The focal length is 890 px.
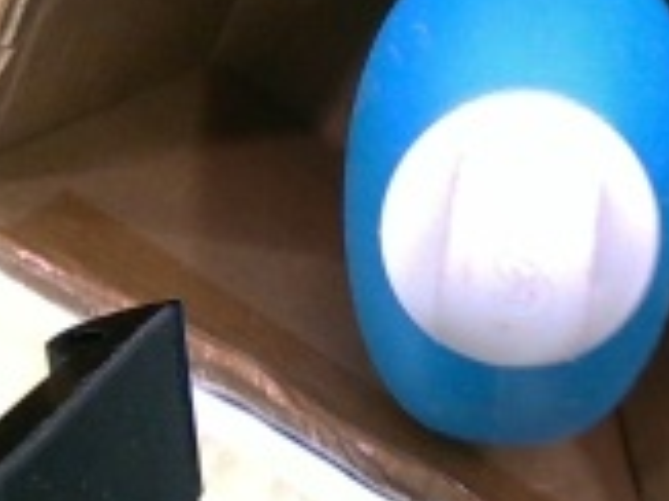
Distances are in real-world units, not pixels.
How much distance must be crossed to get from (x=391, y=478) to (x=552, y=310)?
0.065m

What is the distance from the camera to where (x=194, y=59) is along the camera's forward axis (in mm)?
278

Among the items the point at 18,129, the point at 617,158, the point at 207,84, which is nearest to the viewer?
the point at 617,158

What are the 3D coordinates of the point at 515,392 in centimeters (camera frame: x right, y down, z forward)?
(2.8, 2.2, 13.5)

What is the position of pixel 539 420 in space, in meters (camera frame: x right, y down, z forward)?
(0.034, 0.028, 0.142)

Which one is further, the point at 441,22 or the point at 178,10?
the point at 178,10

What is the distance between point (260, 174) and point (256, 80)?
71mm

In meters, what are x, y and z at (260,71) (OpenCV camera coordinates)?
(-0.022, -0.056, 0.298)

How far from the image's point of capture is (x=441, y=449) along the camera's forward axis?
0.165m

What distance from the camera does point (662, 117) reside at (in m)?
0.115

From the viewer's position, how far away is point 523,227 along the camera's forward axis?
9.6 cm

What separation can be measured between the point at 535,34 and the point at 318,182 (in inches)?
5.77

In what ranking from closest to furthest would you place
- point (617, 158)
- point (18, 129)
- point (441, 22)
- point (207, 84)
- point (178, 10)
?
point (617, 158) < point (441, 22) < point (18, 129) < point (178, 10) < point (207, 84)

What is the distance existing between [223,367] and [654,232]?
0.078 meters

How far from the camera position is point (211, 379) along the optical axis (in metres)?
0.150

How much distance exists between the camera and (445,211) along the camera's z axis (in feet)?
0.326

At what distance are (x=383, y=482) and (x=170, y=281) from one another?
0.052 metres

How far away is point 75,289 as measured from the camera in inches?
5.83

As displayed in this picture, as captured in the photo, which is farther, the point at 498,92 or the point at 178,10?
the point at 178,10

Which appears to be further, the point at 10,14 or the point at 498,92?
the point at 10,14

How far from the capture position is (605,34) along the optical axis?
0.116 meters

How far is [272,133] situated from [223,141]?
0.032m

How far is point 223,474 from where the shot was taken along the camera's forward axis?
1.193ft
